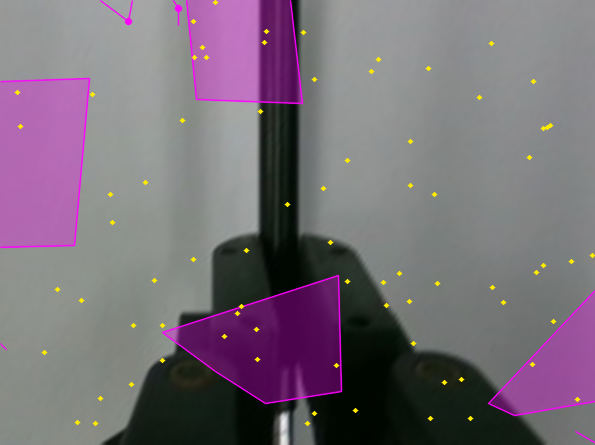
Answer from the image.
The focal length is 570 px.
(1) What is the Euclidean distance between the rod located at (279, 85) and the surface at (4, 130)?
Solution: ~3.0 inches.
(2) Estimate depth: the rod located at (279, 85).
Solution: ~3.7 inches.
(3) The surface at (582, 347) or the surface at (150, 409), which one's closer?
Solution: The surface at (150, 409).
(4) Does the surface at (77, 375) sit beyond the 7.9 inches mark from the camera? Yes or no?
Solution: No.
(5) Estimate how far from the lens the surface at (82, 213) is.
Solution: ~5.1 inches.
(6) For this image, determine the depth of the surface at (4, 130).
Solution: ~5.1 inches.
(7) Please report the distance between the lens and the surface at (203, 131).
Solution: ~5.3 inches.
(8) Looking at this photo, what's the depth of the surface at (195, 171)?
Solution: ~5.2 inches.
